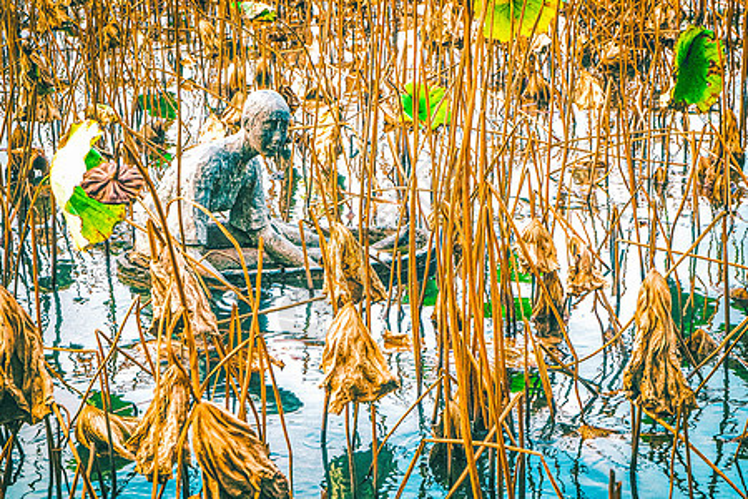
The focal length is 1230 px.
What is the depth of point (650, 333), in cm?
300.9
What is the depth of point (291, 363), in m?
4.035
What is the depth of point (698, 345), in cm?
380.7
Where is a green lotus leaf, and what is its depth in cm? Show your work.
Position in the image: (73, 195)
Endpoints: (72, 127), (92, 243)
Apparent size = √((92 − 72)² + (243 − 127)²) = 118 px
Actual size ≈ 26.0 cm
Depth = focal length × actual size ÷ apparent size = 1230 × 26.0 ÷ 118 = 271.0 cm
